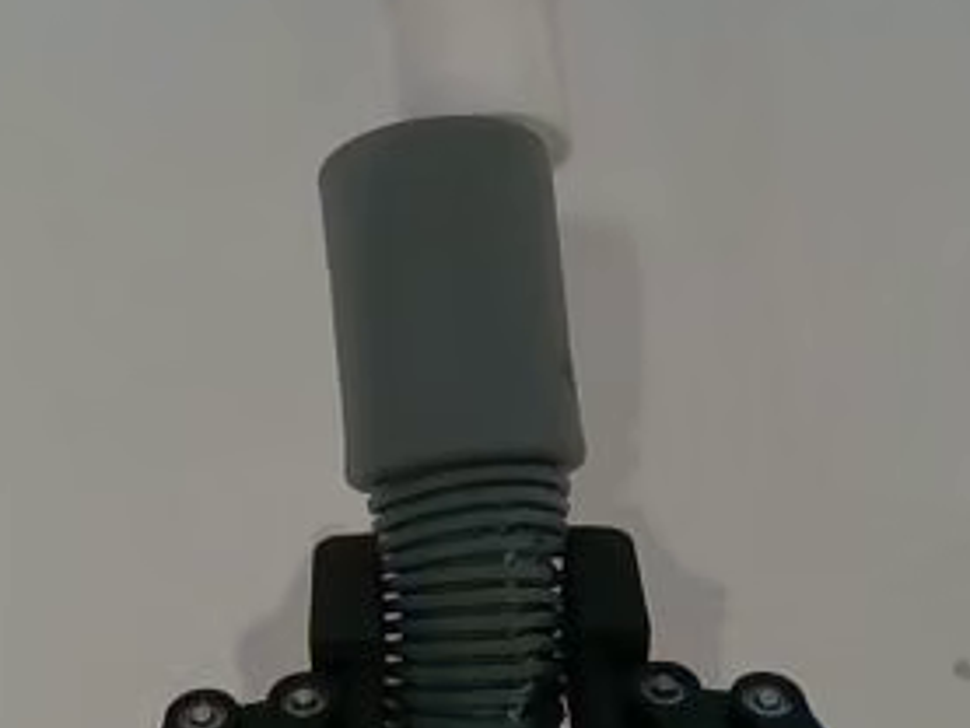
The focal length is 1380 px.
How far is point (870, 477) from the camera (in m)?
0.255
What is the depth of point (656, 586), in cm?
24.0
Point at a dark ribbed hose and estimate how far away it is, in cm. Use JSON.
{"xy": [467, 533], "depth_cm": 16.1}
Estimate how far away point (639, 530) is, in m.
0.242
